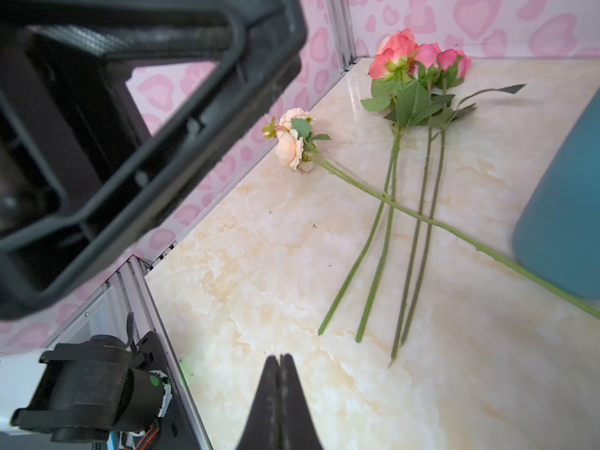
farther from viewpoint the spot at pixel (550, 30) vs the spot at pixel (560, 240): The spot at pixel (550, 30)
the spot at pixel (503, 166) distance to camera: 0.36 m
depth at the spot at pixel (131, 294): 0.47 m
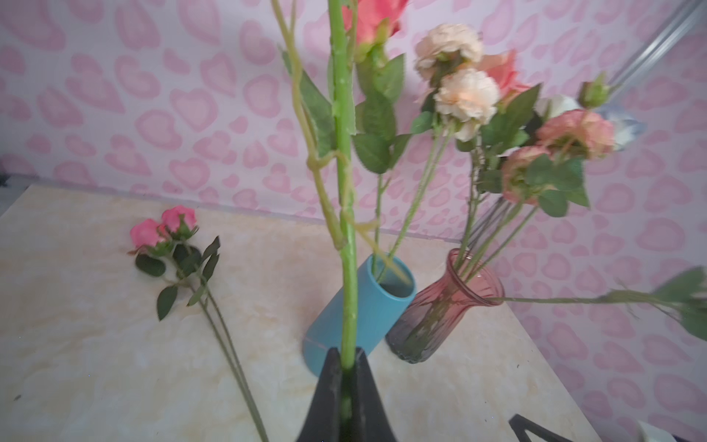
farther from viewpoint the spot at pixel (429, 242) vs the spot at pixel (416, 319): The spot at pixel (429, 242)
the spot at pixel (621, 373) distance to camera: 0.57 m
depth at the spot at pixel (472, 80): 0.28 m
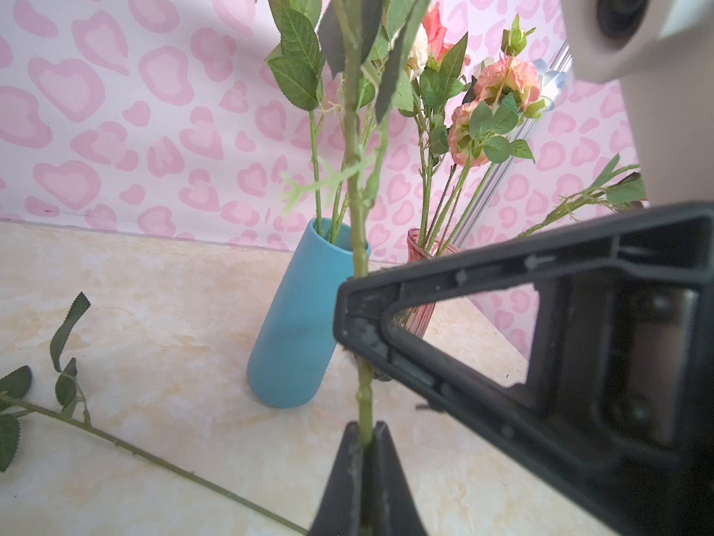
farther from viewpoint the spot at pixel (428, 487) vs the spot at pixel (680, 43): The spot at pixel (428, 487)
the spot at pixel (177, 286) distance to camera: 0.47 m
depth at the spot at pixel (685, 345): 0.05 m
